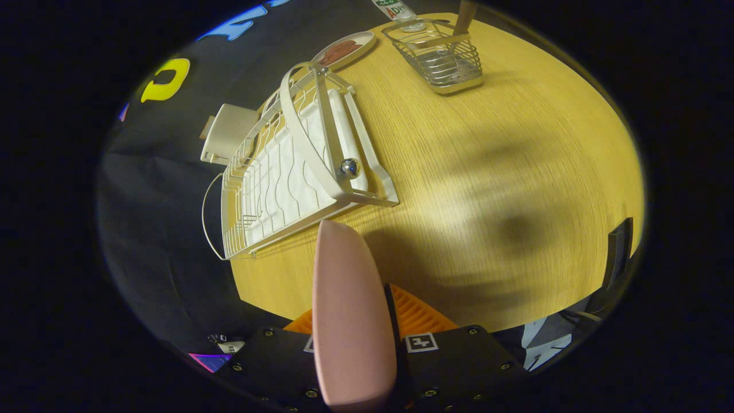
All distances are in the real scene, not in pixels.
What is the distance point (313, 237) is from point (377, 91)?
0.267 meters

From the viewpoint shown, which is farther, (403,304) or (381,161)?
(381,161)

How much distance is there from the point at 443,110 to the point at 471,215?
136 mm

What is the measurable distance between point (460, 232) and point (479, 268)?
0.044m

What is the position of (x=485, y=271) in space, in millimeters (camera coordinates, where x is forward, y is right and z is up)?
(146, 106, -61)

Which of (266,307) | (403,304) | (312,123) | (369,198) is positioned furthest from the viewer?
(266,307)

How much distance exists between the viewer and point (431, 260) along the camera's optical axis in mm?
177

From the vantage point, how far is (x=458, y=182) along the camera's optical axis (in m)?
0.166

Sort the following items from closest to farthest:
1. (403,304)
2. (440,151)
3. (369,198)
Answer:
(403,304), (369,198), (440,151)

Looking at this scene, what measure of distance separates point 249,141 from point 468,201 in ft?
1.318

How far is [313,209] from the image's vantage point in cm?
26.8

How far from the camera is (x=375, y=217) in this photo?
216mm

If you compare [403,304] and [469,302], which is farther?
[469,302]

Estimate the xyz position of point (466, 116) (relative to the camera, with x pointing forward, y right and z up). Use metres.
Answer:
(0.157, 0.100, 0.119)

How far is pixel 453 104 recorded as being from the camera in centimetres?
16.3

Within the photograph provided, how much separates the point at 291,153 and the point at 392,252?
272 millimetres

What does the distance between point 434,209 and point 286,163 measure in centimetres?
28.2

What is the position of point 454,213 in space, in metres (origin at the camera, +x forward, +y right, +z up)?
(0.167, 0.078, 0.001)

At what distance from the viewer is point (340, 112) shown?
0.753ft

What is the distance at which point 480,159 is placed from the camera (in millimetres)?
152

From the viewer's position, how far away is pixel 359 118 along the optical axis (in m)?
0.210

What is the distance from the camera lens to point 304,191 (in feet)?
0.924

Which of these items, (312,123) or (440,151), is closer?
(440,151)
